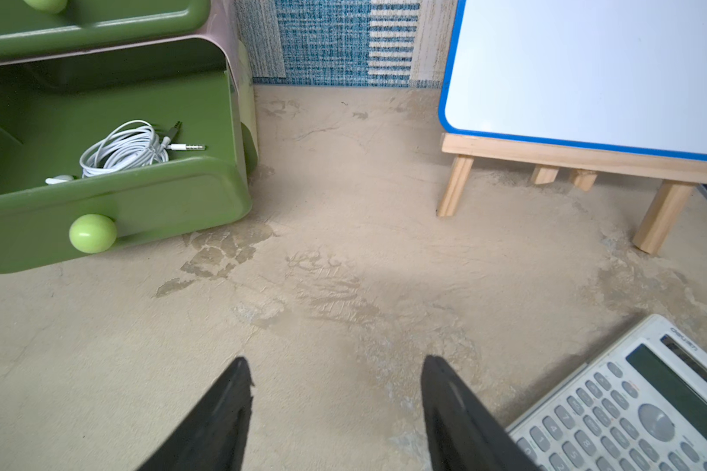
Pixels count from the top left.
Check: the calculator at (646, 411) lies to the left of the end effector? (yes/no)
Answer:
No.
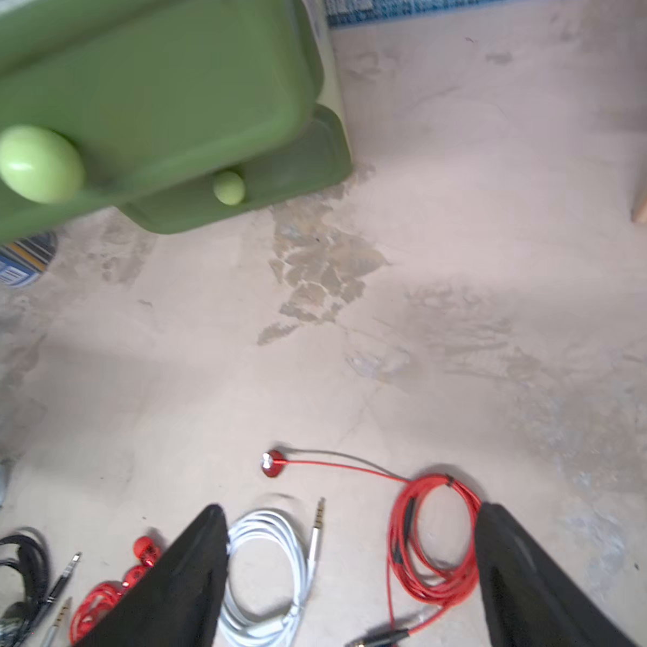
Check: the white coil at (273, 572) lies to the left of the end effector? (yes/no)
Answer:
Yes.
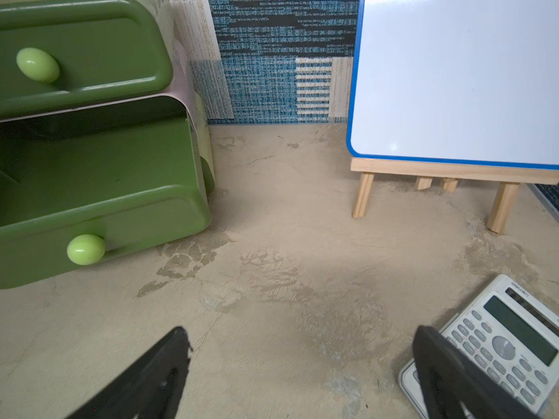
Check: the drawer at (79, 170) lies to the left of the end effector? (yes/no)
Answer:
Yes.
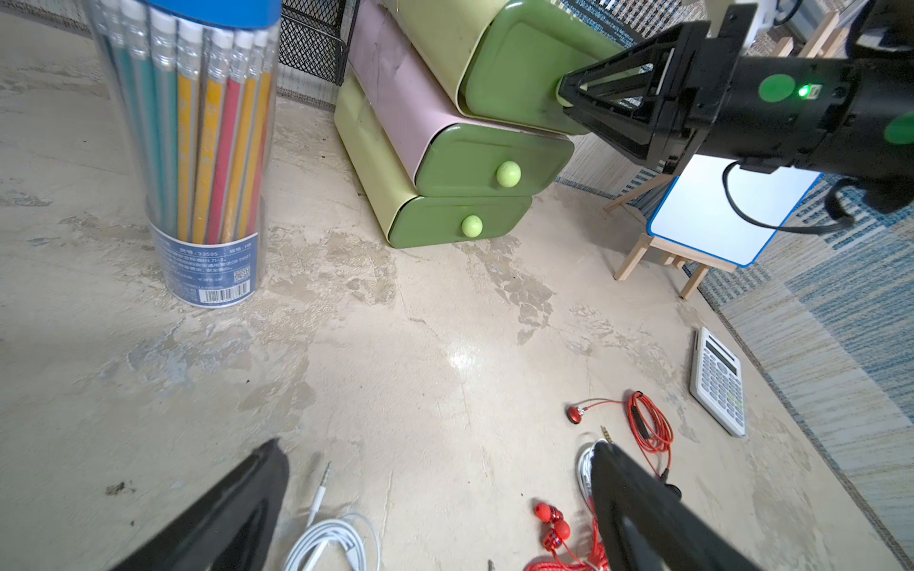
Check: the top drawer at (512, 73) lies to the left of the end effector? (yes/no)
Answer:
No.
